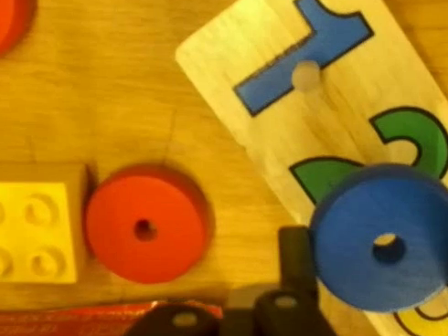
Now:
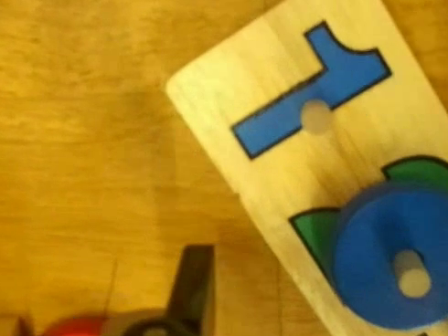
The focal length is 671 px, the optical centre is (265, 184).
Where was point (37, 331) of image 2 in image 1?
[101, 179]
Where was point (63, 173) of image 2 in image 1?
[128, 23]
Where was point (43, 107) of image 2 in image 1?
out of view
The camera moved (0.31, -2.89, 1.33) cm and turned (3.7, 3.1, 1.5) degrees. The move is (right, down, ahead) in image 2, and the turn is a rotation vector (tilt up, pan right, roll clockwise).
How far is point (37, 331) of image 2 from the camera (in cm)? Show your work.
Match in image 1: (101, 179)
Lens distortion: small
Without the rotation = (101, 179) rotated by (-3.7, -3.1, -1.5) degrees = (62, 227)
Disparity in y = 227 - 331 = -104 px
Pixels from centre = 227 - 184 = 43 px
Depth = (focal length · move down - pixels from centre · move ahead) / disparity = (671 · (-2.89) - 43 · 1.33) / (-104) = (-1939.19 - 57.19) / (-104) = -1996.38 / (-104) = 19.2 cm
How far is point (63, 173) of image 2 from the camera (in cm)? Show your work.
Match in image 1: (128, 23)
Lens distortion: small
Without the rotation = (128, 23) rotated by (-3.7, -3.1, -1.5) degrees = (88, 71)
Disparity in y = 71 - 173 = -102 px
Pixels from centre = 71 - 184 = -113 px
Depth = (focal length · move down - pixels from centre · move ahead) / disparity = (671 · (-2.89) - (-113) · 1.33) / (-102) = (-1939.19 - (-150.29)) / (-102) = -1788.9 / (-102) = 17.5 cm
